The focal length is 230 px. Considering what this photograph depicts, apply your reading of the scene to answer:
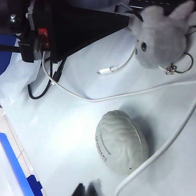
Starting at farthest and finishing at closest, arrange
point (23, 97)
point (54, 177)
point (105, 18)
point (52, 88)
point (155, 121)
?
point (23, 97), point (52, 88), point (54, 177), point (155, 121), point (105, 18)

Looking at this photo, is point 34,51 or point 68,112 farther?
point 68,112

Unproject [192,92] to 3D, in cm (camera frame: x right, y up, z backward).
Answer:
(10.4, 0.6, -25.4)

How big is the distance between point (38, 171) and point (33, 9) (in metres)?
0.276

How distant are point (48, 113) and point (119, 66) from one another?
0.523 feet

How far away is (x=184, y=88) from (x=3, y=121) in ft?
5.986

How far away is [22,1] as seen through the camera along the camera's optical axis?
0.201m

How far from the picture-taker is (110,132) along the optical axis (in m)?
0.250

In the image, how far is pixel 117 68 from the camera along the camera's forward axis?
32.9cm

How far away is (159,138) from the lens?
264 mm

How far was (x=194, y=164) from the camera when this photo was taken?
0.234 meters

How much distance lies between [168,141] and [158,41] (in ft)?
0.355

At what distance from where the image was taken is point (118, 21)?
0.227 metres

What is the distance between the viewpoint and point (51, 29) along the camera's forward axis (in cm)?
19.6

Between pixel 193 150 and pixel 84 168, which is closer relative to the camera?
pixel 193 150

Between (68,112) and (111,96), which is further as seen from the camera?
(68,112)

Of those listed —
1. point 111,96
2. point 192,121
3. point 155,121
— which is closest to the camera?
point 192,121

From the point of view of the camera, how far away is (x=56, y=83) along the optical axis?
39.1cm

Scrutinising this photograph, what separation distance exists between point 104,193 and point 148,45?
186mm

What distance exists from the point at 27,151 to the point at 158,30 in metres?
0.305

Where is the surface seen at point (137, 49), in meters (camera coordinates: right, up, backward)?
(0.045, 0.055, -0.262)

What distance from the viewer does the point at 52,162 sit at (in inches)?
14.55

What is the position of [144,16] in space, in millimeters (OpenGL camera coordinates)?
(48, 85, -241)
